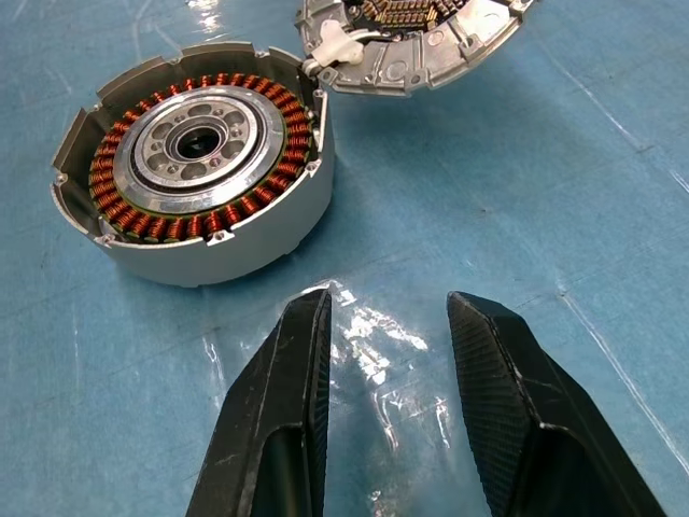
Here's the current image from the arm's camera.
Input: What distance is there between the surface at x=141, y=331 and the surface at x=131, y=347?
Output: It comes to 0.2 inches.
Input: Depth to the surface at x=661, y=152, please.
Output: Looks like 6.2 inches.
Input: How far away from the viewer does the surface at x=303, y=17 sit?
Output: Its depth is about 5.9 inches.
